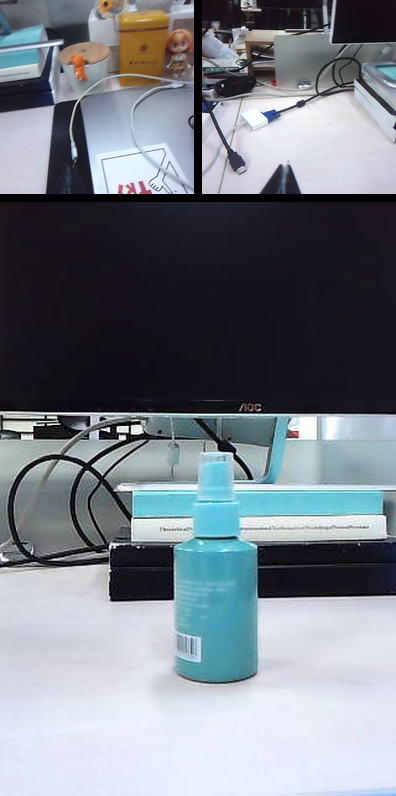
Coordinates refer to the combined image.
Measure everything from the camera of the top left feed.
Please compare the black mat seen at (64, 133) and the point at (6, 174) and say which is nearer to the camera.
point at (6, 174)

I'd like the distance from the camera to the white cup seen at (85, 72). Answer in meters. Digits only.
0.338

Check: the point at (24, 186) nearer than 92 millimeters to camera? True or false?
False

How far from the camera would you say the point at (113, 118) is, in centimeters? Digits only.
28.8

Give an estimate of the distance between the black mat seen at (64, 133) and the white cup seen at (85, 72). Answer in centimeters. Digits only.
11.8

